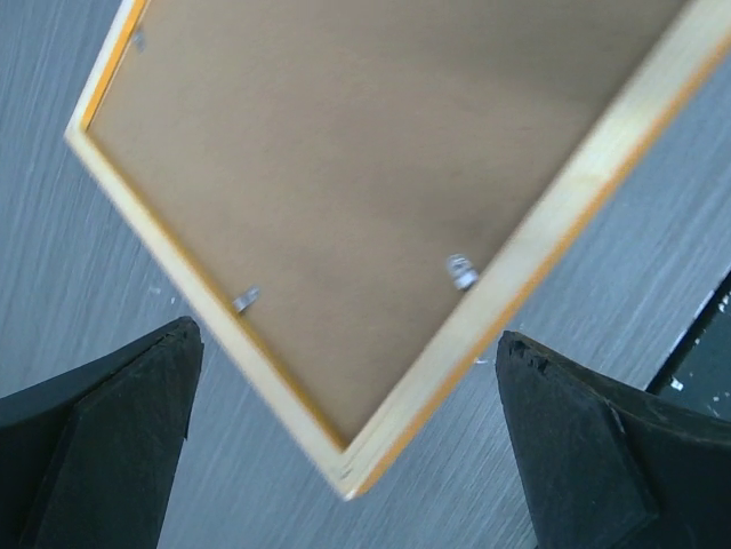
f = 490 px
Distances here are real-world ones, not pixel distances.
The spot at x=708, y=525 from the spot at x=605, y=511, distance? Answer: about 0.9 in
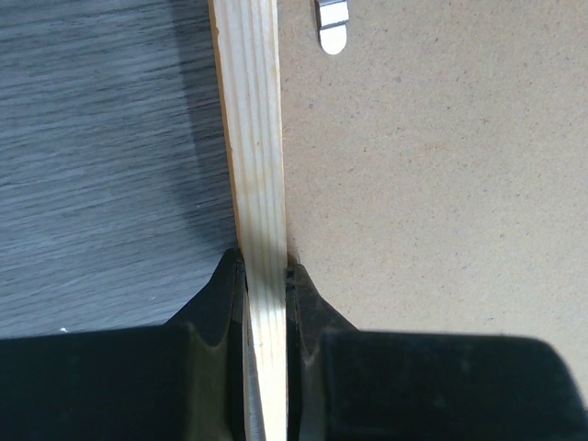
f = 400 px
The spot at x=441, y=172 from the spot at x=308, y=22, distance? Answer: about 2.9 in
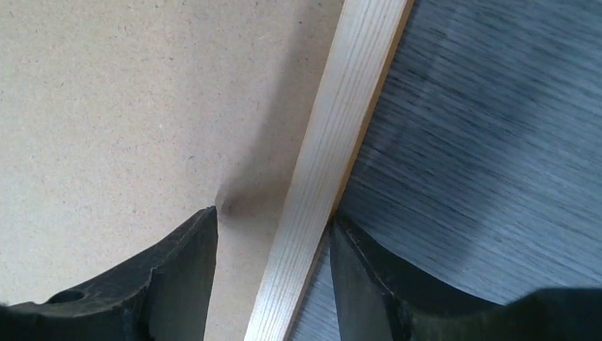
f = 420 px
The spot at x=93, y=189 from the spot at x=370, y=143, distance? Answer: about 4.8 in
